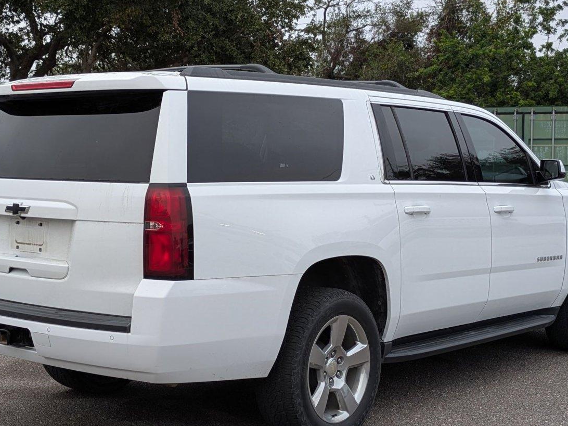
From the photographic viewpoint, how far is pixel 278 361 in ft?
13.9

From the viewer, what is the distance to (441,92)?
2577 centimetres

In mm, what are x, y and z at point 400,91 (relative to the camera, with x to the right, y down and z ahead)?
(729, -761, 5390)

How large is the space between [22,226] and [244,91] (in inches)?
50.7

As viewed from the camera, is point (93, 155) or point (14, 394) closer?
point (93, 155)

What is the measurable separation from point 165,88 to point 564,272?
3.66m

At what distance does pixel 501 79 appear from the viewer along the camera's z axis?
25.6 m

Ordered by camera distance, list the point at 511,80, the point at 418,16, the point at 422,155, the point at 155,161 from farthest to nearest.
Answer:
the point at 418,16 → the point at 511,80 → the point at 422,155 → the point at 155,161

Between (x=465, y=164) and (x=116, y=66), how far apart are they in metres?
20.4

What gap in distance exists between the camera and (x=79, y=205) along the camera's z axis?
397 cm

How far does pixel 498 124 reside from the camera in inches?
241

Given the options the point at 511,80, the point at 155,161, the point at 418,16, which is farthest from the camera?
the point at 418,16

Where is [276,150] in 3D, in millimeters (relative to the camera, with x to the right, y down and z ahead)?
(-39, -320, 4361)

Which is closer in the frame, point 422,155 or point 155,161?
point 155,161

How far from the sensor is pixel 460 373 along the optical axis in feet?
20.0

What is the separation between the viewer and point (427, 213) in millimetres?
5039

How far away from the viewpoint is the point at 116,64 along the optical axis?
24423mm

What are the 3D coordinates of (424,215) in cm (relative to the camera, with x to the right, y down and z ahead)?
(81, 1, 502)

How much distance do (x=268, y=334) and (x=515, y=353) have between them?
3281 millimetres

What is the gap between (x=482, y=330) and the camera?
565 cm

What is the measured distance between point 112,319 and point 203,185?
0.73m

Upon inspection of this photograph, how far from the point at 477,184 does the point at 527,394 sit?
1.36m

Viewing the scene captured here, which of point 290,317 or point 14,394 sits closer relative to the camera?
point 290,317
